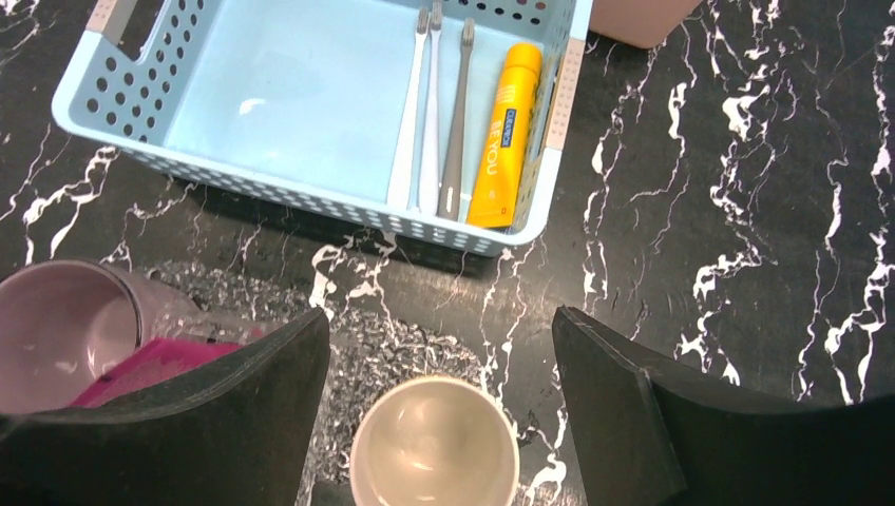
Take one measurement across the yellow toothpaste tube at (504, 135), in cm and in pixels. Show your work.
Physical size: about 2.9 cm
Endpoints: (487, 131), (525, 140)
Size in pixels = sqrt((525 - 487)^2 + (140 - 131)^2) = 39 px
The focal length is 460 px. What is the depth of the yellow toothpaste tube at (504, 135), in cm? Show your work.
Depth = focal length * physical size / size in pixels = 460 * 2.9 / 39 = 34.2 cm
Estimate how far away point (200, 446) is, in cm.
6.8
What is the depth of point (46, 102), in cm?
35.1
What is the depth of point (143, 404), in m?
0.07
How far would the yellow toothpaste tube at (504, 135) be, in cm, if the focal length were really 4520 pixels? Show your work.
Depth = focal length * physical size / size in pixels = 4520 * 2.9 / 39 = 336.1 cm
